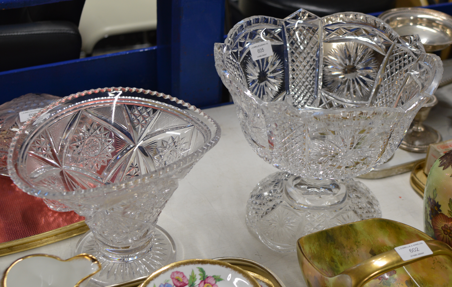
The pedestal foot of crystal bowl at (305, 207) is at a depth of 29.0 in.
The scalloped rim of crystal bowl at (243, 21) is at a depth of 29.6 in.
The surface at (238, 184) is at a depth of 33.1 in.
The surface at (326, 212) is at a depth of 29.0 in.
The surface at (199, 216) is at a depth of 30.9 in.
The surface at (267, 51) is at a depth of 30.9 in.
